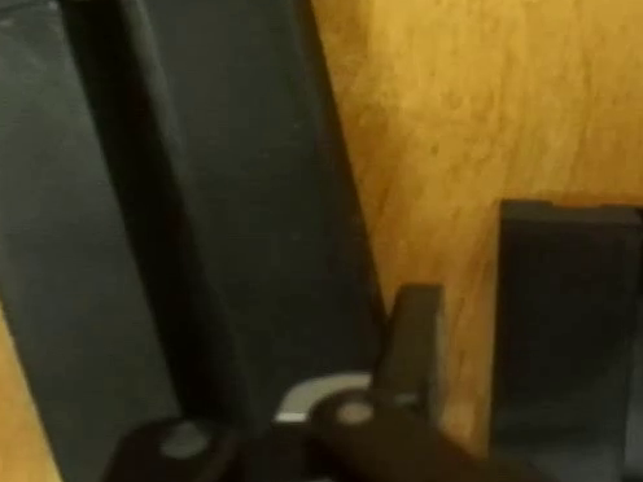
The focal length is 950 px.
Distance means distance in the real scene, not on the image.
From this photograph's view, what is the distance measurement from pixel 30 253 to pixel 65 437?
35 millimetres

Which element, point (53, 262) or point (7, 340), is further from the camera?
point (7, 340)

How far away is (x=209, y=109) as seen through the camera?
0.166 meters

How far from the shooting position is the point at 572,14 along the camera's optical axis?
0.164 m

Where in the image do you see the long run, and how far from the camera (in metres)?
[235,114], 0.165 metres

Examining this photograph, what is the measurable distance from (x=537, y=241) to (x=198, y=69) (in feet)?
0.212

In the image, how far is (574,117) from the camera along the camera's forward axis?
17.0 centimetres

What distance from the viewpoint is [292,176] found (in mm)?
167

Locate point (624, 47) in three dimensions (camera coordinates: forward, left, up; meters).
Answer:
(0.164, -0.054, 0.035)

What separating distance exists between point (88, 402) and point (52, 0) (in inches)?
2.76

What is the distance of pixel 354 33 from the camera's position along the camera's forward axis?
6.76 inches

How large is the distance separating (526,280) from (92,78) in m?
0.082

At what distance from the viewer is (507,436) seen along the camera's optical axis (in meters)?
0.180

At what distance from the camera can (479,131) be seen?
0.569 ft

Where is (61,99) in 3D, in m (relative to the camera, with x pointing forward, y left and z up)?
(0.168, 0.042, 0.024)

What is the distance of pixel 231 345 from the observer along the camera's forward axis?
0.587ft
